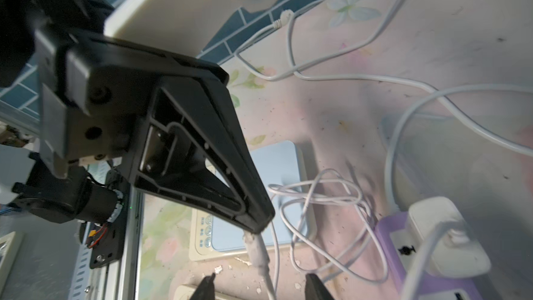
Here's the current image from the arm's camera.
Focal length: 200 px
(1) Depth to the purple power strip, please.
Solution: Approximately 21.0 cm.
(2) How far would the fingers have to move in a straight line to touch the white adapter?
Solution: Around 14.3 cm, I'd say.
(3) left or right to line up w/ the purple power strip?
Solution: Pretty sure it's right.
